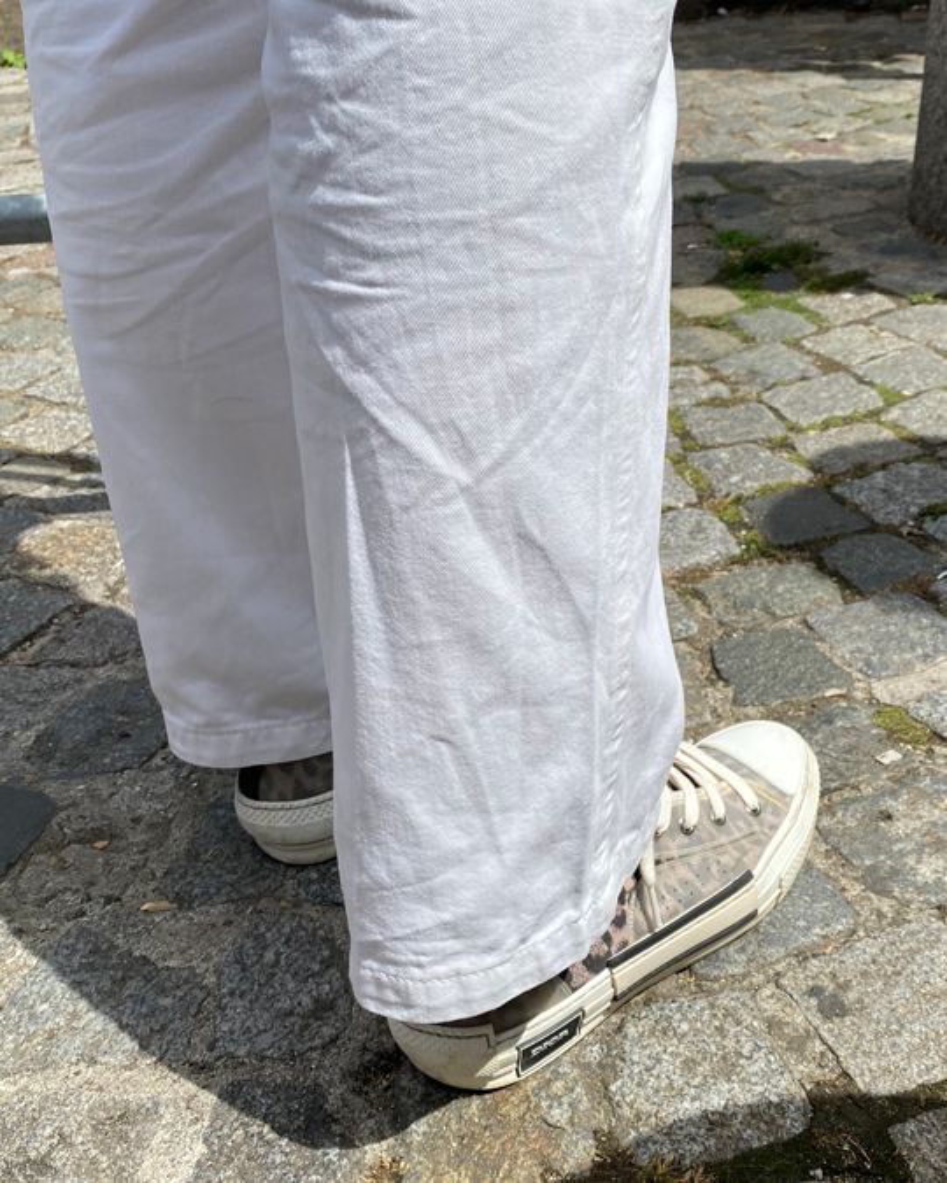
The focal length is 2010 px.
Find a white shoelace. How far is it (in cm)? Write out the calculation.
Pixel: (688, 793)
Opposite edges: (642, 905), (714, 759)
Span in pixels = sqrt((714 - 642)**2 + (905 - 759)**2) = 163 px
Physical span ~ 8.8 cm
Depth = focal length * physical span / span in pixels = 2010 * 8.8 / 163 = 108.5 cm
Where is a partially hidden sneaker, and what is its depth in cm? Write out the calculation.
Pixel: (658, 903)
Opposite edges: (455, 1085), (812, 756)
Span in pixels = sqrt((812 - 455)**2 + (1085 - 756)**2) = 485 px
Physical span ~ 25.7 cm
Depth = focal length * physical span / span in pixels = 2010 * 25.7 / 485 = 106.5 cm
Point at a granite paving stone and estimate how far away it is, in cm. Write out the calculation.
Pixel: (702, 1082)
Opposite edges: (609, 1057), (809, 1106)
Span in pixels = sqrt((809 - 609)**2 + (1106 - 1057)**2) = 206 px
Physical span ~ 10.2 cm
Depth = focal length * physical span / span in pixels = 2010 * 10.2 / 206 = 99.5 cm
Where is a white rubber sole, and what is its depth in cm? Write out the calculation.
Pixel: (619, 978)
Opposite edges: (441, 1080), (812, 831)
Span in pixels = sqrt((812 - 441)**2 + (1080 - 831)**2) = 447 px
Physical span ~ 22.8 cm
Depth = focal length * physical span / span in pixels = 2010 * 22.8 / 447 = 102.5 cm
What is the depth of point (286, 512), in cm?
105.3
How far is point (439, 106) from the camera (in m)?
0.773
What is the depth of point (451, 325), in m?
0.800
